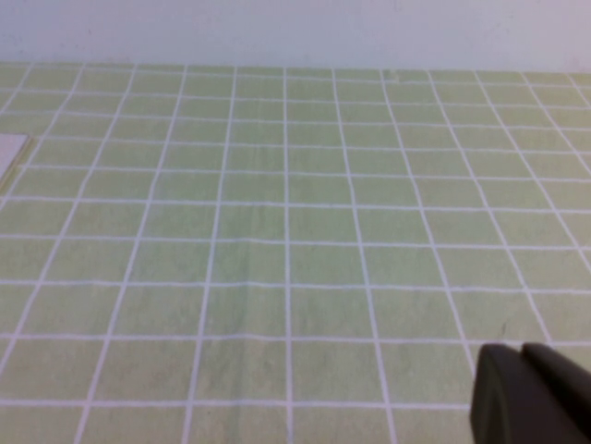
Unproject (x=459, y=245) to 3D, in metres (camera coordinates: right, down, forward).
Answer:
(0.109, 0.007, 0.368)

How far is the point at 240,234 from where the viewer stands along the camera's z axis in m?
0.367

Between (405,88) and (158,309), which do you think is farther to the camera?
(405,88)

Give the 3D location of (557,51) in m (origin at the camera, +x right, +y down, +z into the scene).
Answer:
(0.263, -0.183, 0.565)

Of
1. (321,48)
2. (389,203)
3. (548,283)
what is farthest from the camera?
(321,48)

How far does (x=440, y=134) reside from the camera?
1.560 ft

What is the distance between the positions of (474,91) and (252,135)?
0.228m

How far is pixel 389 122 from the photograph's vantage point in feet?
1.601

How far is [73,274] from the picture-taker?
1.090 feet

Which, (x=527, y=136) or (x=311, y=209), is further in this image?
(x=527, y=136)

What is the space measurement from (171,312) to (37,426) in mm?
86

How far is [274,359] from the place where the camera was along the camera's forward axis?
0.293 metres

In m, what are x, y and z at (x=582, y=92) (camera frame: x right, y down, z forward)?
(0.280, -0.138, 0.549)

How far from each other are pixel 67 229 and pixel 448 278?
9.54 inches

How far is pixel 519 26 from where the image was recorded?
548mm

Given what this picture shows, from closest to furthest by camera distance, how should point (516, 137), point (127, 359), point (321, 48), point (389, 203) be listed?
1. point (127, 359)
2. point (389, 203)
3. point (516, 137)
4. point (321, 48)

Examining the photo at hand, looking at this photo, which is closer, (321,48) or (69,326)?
(69,326)

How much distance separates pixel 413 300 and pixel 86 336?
0.183m

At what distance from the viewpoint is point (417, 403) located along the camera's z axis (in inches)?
10.90

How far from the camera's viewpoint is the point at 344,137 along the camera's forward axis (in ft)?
1.529

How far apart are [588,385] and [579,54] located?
1.862ft

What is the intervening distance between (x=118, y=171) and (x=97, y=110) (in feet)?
0.318

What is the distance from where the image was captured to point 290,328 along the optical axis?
1.013ft
